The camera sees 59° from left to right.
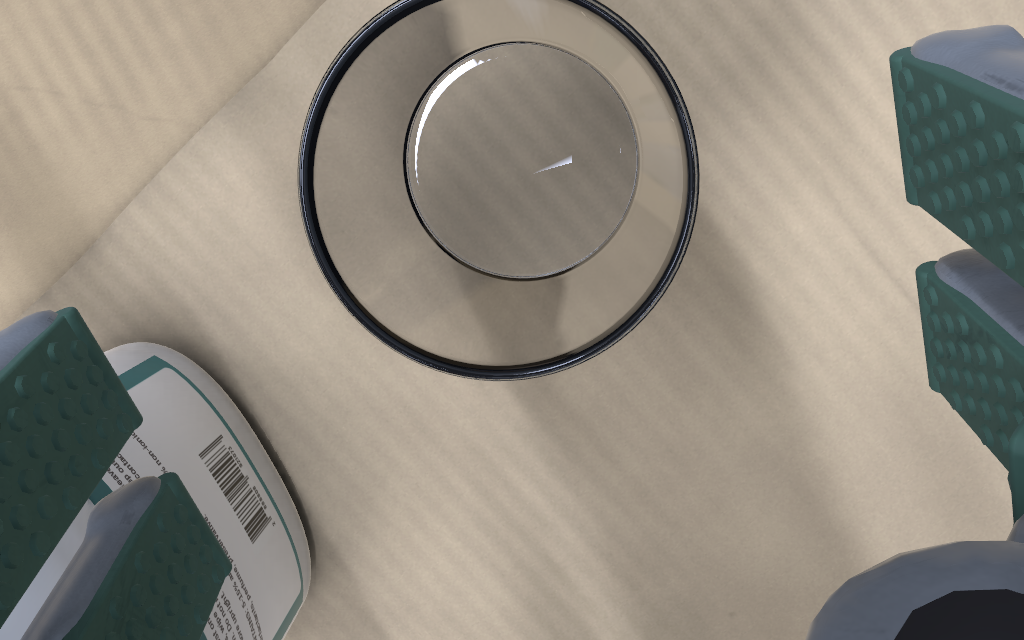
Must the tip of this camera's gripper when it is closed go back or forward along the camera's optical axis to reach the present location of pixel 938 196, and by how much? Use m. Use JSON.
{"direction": "back", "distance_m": 0.020}

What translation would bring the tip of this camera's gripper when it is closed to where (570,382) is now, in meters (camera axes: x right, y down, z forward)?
(0.018, 0.016, 0.154)

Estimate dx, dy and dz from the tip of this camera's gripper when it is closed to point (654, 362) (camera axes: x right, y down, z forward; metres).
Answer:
(0.044, 0.010, 0.150)

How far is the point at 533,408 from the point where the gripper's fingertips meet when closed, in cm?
15.8

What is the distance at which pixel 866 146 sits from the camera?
0.259m

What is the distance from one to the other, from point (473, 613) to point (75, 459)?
0.207 metres

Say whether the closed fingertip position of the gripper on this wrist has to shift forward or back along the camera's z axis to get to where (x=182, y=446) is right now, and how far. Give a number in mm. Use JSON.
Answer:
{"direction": "forward", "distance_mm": 119}

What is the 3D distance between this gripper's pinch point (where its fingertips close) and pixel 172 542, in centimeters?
5.8

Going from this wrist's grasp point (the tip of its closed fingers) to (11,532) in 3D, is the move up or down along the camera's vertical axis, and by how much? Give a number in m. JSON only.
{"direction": "down", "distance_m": 0.021}

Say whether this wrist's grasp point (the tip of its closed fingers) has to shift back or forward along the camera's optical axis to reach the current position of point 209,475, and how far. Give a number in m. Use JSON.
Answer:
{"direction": "forward", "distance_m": 0.123}

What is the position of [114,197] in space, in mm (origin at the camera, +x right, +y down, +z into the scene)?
(-125, -39, 283)

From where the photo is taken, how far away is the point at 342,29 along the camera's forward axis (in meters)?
0.262

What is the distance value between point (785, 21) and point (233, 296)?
184 millimetres

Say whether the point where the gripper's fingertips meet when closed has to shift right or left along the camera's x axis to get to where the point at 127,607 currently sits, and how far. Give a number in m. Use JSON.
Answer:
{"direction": "left", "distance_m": 0.051}

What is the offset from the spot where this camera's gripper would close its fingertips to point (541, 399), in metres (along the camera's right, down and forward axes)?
(0.009, 0.022, 0.156)

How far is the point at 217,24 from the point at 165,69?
0.85 inches

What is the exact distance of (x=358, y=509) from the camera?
0.297 metres

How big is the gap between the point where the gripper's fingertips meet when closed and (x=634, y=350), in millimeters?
155

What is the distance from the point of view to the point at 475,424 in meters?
0.288

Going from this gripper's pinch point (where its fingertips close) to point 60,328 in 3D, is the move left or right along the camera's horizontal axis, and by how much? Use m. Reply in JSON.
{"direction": "left", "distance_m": 0.061}
